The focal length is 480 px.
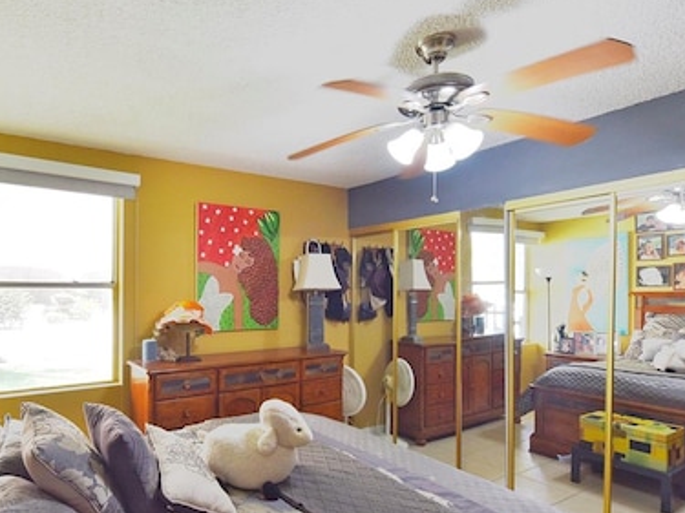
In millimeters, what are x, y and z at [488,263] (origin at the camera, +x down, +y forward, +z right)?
(40, 3575, 972)

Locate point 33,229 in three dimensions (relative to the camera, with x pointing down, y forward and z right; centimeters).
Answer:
(-18, 294, -207)

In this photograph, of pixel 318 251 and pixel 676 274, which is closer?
pixel 676 274

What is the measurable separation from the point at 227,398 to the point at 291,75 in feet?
7.03

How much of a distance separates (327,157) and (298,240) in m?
0.97

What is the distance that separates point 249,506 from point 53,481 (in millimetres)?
633

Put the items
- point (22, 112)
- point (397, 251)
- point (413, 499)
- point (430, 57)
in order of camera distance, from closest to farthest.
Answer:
point (413, 499) → point (430, 57) → point (22, 112) → point (397, 251)

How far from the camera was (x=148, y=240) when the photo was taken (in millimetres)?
3378

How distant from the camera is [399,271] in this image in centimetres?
428

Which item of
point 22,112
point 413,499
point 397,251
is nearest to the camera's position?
point 413,499

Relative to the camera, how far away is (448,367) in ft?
13.2

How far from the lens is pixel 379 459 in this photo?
201 cm

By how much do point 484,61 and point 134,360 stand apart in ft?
9.27

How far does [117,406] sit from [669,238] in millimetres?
3446

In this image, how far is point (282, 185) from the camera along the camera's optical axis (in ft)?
13.6

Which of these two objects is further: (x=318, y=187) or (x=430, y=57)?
(x=318, y=187)

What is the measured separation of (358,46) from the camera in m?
1.92

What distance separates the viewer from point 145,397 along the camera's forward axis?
2.96m

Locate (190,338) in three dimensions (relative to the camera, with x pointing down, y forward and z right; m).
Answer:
(0.60, 3.42, -1.12)

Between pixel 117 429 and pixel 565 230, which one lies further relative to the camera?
pixel 565 230

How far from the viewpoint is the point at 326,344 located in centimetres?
415

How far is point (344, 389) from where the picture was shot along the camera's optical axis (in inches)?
155

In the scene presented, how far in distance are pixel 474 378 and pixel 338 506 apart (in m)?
2.36
